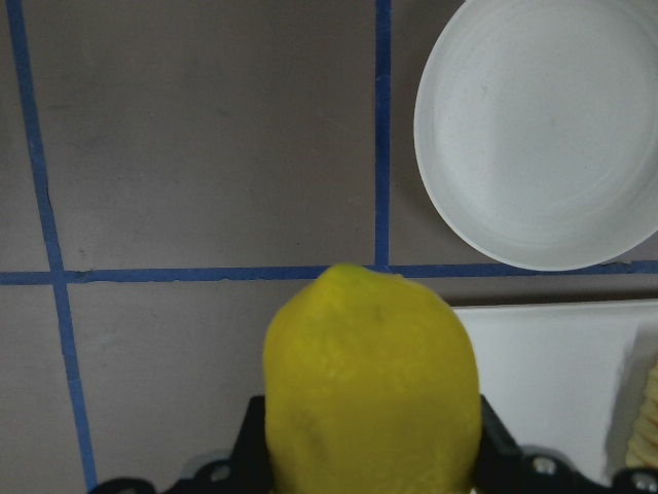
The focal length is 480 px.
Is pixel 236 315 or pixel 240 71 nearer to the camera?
pixel 240 71

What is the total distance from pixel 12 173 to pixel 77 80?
0.08 meters

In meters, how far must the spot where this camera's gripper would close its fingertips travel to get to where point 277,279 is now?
0.20

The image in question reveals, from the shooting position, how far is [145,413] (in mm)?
382

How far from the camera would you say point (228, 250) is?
0.35 meters

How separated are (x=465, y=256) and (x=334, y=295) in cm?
23.4

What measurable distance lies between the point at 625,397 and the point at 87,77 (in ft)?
1.53

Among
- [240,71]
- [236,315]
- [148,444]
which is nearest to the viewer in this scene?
[240,71]

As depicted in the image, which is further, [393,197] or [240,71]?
[393,197]

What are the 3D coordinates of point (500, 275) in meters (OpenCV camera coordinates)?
(0.126, 0.021, 0.357)

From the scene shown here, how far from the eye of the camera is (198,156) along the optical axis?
33.1 cm

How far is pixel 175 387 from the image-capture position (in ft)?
1.24

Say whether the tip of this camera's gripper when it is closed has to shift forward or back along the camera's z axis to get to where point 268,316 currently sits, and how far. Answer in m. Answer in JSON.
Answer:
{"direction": "forward", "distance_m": 0.202}

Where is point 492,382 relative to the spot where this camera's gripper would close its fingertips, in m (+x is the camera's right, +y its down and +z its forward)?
(0.116, 0.049, 0.218)

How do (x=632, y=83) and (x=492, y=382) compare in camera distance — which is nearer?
(x=632, y=83)

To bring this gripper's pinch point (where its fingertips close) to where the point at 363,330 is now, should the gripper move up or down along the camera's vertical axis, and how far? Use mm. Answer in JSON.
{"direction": "up", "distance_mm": 34}

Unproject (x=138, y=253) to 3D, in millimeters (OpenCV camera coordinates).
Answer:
(-140, 5, 348)

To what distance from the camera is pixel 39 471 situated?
15.55 inches

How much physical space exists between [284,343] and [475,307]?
0.843ft

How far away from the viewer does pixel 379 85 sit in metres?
0.32

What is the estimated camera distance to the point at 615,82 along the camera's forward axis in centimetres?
32.0

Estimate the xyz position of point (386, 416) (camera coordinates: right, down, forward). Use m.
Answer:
(0.015, 0.045, 0.128)

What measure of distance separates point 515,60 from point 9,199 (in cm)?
36.1

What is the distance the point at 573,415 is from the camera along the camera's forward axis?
387 millimetres

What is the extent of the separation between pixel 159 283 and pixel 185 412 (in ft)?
0.36

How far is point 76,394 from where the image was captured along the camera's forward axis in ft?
1.24

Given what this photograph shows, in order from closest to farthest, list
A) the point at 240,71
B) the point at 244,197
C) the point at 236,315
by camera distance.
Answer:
the point at 240,71 < the point at 244,197 < the point at 236,315
